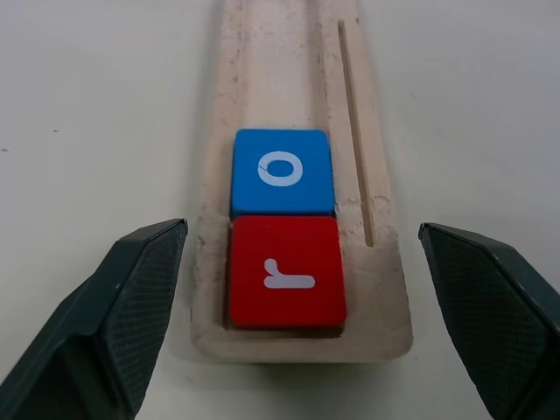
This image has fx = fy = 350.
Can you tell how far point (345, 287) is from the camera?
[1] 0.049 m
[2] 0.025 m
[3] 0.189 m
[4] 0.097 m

[4] 0.097 m

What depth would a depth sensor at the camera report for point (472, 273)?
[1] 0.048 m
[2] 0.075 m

[2] 0.075 m

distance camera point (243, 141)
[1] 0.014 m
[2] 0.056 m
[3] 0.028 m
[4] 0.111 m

[4] 0.111 m

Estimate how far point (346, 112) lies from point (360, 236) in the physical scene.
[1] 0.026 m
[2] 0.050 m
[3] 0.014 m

[2] 0.050 m

